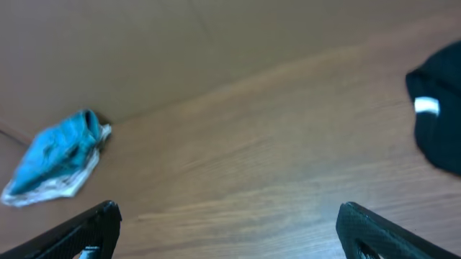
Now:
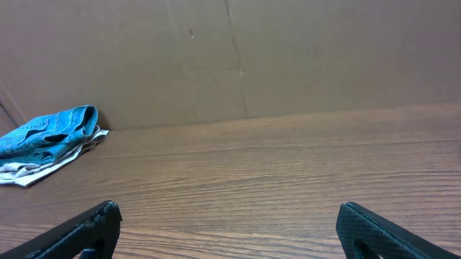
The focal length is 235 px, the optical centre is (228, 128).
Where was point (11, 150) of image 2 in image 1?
[43, 171]
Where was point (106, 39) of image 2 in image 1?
[75, 47]
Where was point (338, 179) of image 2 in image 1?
[315, 129]
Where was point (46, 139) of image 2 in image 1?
[65, 153]
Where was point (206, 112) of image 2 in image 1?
[192, 86]
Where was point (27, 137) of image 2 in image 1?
[46, 156]
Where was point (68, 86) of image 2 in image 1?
[55, 97]
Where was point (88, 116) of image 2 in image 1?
[87, 119]
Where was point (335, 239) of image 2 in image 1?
[318, 178]
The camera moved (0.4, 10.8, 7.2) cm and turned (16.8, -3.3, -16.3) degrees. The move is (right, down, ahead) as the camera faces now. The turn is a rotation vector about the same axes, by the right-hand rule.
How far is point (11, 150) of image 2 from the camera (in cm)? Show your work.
Same point in image 1: (43, 171)
Lens distortion: small
Corrected for the turn = (43, 171) rotated by (-16.8, 3.3, 16.3) degrees = (38, 188)
Disparity in y = 188 - 150 = 38 px
Pixels from centre = 188 - 128 = 60 px
Depth = (focal length * move down - pixels from centre * move ahead) / disparity = (235 * 10.8 - 60 * 7.2) / 38 = (2538 - 432) / 38 = 2106 / 38 = 55.4 cm
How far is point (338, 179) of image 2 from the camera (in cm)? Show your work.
Same point in image 1: (315, 129)
Lens distortion: small
Corrected for the turn = (315, 129) rotated by (-16.8, 3.3, 16.3) degrees = (322, 229)
Disparity in y = 229 - 179 = 50 px
Pixels from centre = 229 - 128 = 101 px
Depth = (focal length * move down - pixels from centre * move ahead) / disparity = (235 * 10.8 - 101 * 7.2) / 50 = (2538 - 727.2) / 50 = 1810.8 / 50 = 36.2 cm
